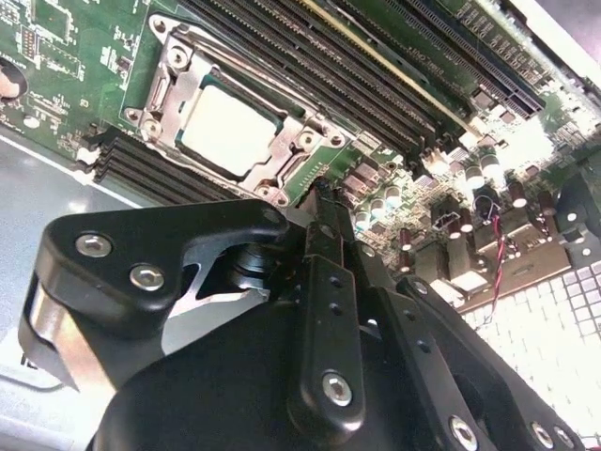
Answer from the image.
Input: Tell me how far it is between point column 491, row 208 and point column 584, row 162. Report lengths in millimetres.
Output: I get 45 mm.
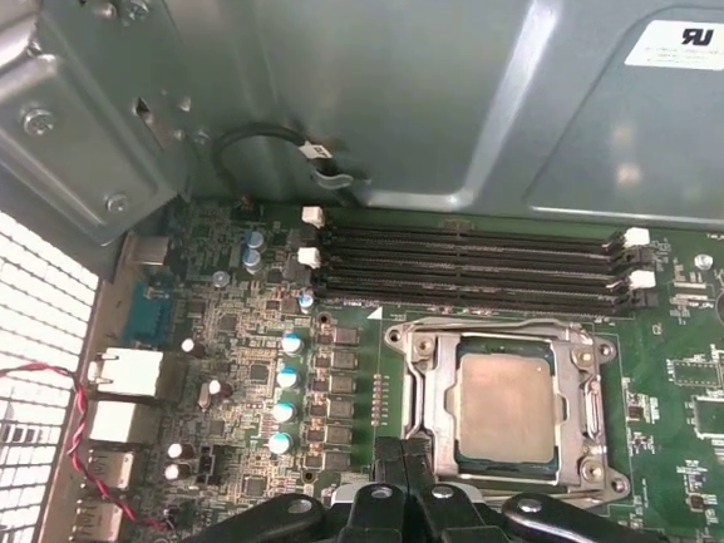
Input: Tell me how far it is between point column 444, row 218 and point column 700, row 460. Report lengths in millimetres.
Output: I get 151 mm.
